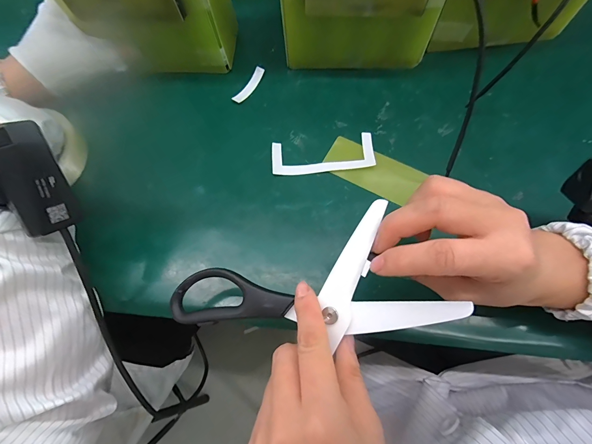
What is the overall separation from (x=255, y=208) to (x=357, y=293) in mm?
139

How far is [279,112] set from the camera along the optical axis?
0.316 meters

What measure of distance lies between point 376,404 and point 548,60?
417mm

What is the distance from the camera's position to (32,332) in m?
0.216

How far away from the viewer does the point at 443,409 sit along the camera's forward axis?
0.272 m

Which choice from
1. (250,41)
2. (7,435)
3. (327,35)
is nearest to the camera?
(7,435)

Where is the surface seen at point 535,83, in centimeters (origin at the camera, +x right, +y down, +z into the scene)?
(24.4, -14.2, 31.0)

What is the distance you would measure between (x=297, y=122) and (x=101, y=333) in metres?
0.260

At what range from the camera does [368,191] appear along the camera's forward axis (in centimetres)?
28.1

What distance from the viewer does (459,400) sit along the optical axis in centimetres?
32.3

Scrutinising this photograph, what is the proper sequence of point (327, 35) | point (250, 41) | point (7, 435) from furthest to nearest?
point (250, 41) → point (327, 35) → point (7, 435)

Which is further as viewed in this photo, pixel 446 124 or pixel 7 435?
pixel 446 124

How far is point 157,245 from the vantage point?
275 millimetres

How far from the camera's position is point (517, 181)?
0.275 m

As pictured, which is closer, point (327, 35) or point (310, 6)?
point (310, 6)

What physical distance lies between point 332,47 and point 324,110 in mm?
59

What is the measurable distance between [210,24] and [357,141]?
17.6cm

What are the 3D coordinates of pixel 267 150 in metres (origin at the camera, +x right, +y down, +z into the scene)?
(-0.027, -0.070, 0.297)

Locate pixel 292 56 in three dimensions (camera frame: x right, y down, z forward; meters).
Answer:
(-0.004, -0.170, 0.311)

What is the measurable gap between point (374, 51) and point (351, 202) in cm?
15.4

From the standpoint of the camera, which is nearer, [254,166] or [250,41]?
[254,166]

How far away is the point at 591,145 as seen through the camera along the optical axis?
285 millimetres

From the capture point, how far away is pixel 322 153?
0.975 feet
